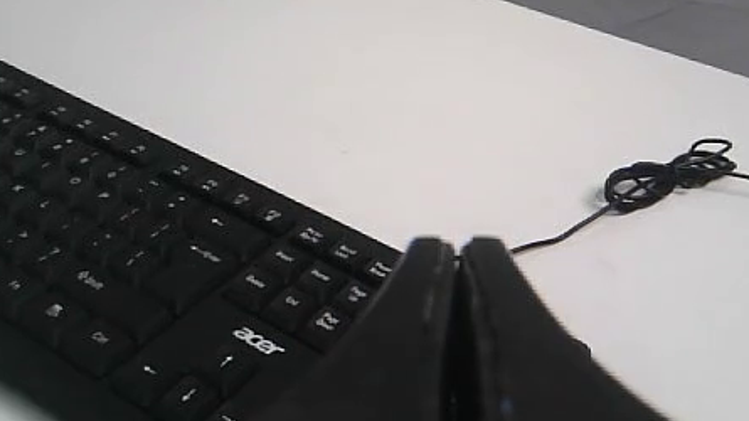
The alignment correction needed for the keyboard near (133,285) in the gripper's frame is 127 millimetres to the left and 114 millimetres down.
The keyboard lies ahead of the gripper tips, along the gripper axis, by 197 millimetres.
